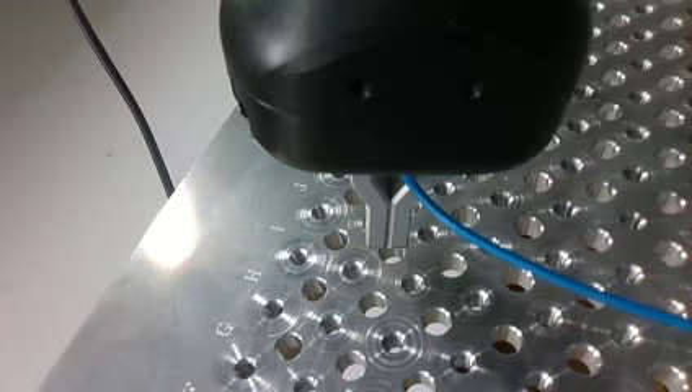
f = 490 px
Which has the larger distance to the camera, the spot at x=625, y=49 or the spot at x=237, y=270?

the spot at x=625, y=49

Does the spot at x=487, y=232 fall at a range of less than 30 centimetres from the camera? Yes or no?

yes

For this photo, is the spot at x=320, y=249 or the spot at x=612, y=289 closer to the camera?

the spot at x=612, y=289

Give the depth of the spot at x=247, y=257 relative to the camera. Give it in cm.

17.3 centimetres

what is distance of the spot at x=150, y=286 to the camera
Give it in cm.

17.2 centimetres

